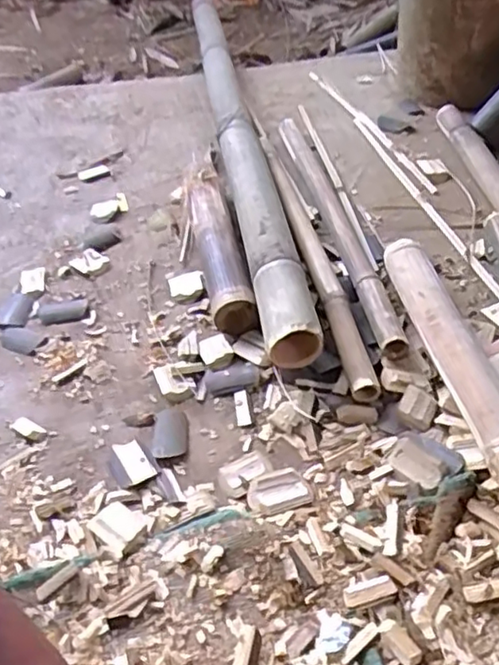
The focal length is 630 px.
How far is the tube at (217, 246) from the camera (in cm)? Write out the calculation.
Endpoints: (204, 177), (238, 335)
True size ≈ 25.0 cm
Size in pixels = √((238 − 204)² + (335 − 177)²) = 162 px
Distance = focal length × true size / size in pixels = 630 × 25.0 / 162 = 97.2 cm
